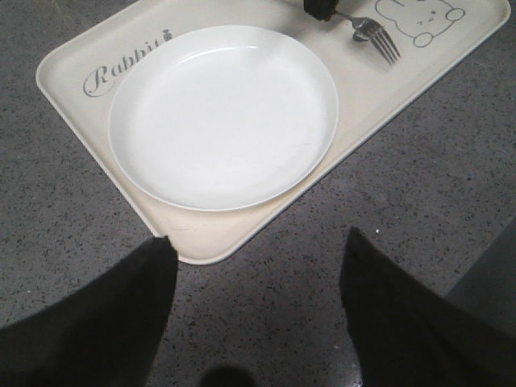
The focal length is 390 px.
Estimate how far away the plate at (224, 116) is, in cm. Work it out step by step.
Real span ~ 18.3 cm
Edge pixels: (110, 118), (337, 118)
Span in pixels = 337 - 110 = 227 px
Depth = focal length * real span / span in pixels = 390 * 18.3 / 227 = 31.4 cm
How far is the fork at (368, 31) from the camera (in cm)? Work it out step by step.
Real span ~ 2.1 cm
Edge pixels: (362, 41), (376, 21)
Span in pixels = sqrt((376 - 362)**2 + (41 - 21)**2) = 24 px
Depth = focal length * real span / span in pixels = 390 * 2.1 / 24 = 34.1 cm
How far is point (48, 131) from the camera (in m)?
0.347
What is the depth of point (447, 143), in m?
0.310
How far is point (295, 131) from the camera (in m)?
0.320
